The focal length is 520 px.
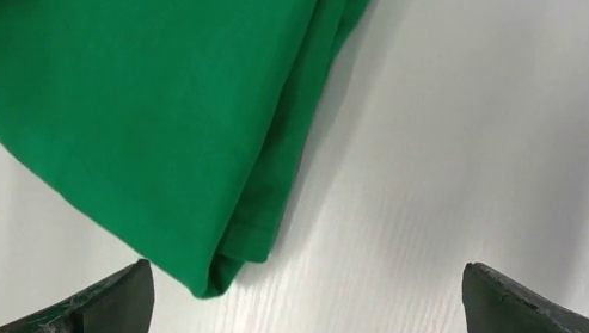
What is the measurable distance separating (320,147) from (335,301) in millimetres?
76

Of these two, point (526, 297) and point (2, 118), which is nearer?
point (526, 297)

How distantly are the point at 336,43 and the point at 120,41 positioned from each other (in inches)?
4.77

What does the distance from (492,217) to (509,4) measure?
0.09 metres

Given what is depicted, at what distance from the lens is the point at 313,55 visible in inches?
9.46

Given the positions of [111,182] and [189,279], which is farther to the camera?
[111,182]

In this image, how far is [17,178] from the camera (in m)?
0.36

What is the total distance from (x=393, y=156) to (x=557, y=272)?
3.35 inches

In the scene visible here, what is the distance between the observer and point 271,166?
25.0cm

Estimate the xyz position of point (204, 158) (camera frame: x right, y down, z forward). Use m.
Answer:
(-0.043, -0.004, 0.252)

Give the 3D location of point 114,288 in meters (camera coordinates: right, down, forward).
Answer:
(-0.042, 0.028, 0.120)

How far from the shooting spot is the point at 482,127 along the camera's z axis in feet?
0.72

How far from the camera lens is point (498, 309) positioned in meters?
0.12

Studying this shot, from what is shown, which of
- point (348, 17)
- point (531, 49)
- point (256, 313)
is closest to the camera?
point (531, 49)

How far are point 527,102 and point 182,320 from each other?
21.4 centimetres

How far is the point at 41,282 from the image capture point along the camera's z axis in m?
0.35

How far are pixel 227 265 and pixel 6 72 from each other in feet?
0.61

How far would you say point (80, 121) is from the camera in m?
0.30

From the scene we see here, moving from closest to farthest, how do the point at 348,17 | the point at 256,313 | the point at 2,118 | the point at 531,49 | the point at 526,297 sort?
the point at 526,297
the point at 531,49
the point at 348,17
the point at 256,313
the point at 2,118

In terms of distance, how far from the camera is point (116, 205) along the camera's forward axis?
28.2cm

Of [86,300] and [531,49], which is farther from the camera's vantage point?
[531,49]

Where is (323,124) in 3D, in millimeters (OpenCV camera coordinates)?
(14, -20, 254)

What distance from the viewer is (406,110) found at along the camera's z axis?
234 mm
